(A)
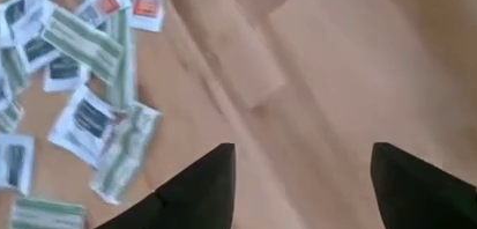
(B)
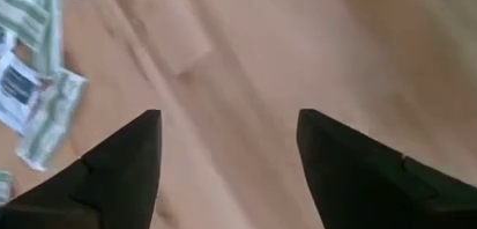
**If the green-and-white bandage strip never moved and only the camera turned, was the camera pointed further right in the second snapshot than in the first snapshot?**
Yes.

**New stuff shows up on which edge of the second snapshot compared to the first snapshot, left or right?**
Right.

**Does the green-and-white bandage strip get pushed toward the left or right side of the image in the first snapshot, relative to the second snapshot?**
Right.

